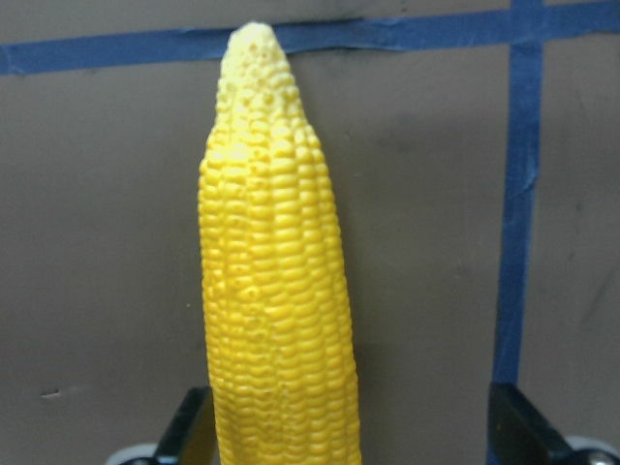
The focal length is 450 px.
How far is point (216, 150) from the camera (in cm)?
13.1
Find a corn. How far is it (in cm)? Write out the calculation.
Position in the image: (283, 378)
Edges: (202, 252), (339, 241)
Size in the image = sqrt((339 - 202)^2 + (252 - 241)^2) = 137 px
True size ≈ 4.2 cm
Depth = focal length * true size / size in the image = 450 * 4.2 / 137 = 13.8 cm
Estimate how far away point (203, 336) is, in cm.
18.3
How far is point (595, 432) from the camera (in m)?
0.181
